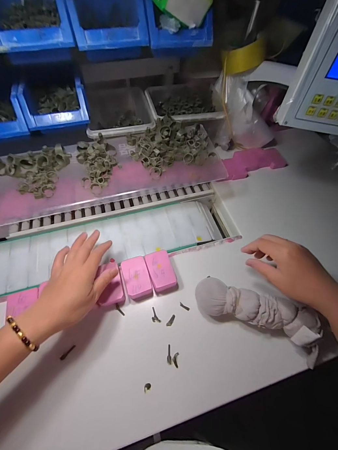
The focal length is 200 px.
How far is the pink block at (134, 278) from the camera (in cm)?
39.6
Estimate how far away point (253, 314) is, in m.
0.328
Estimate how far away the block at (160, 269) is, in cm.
40.4
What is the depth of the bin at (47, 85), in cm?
43.9
